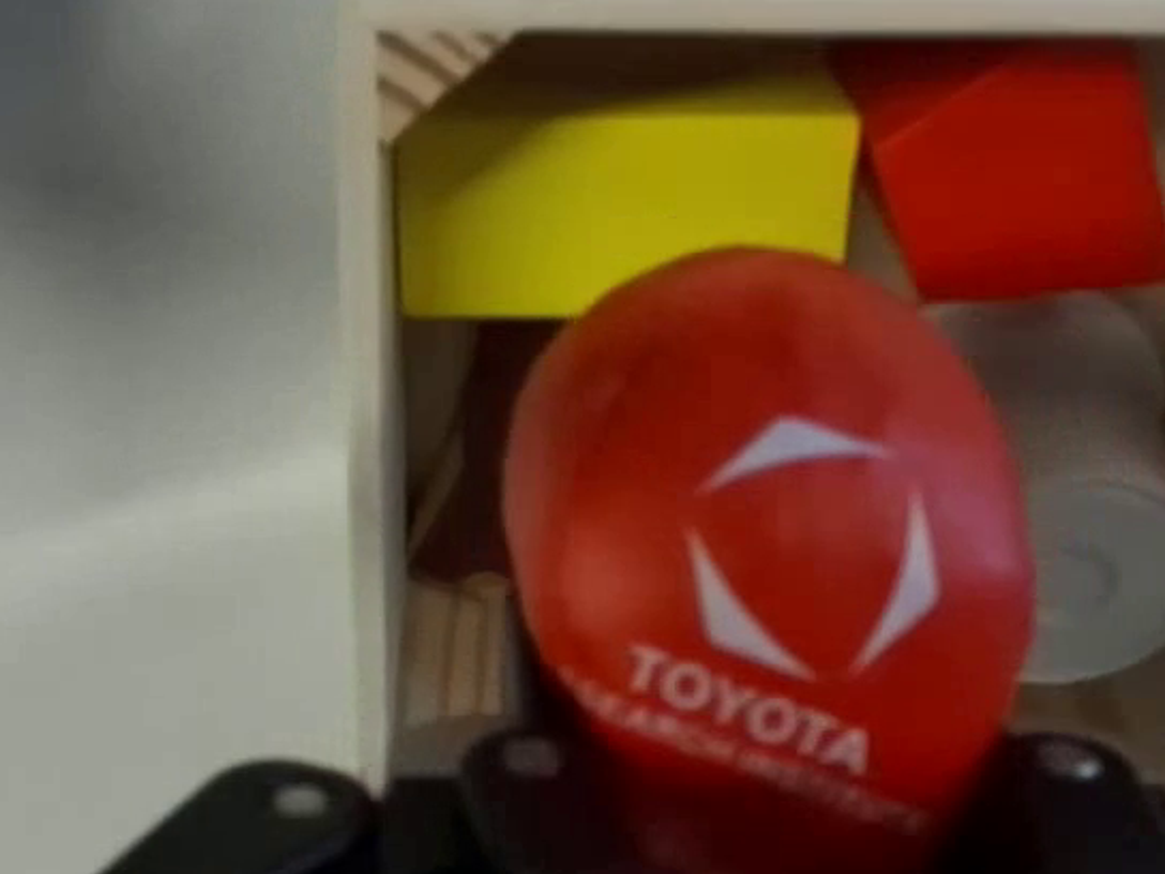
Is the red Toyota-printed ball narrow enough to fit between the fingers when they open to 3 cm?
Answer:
no
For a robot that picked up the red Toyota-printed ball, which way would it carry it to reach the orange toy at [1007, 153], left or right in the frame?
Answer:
right
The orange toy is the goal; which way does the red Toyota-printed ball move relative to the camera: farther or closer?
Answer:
farther
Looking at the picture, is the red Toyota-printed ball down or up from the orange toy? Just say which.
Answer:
down
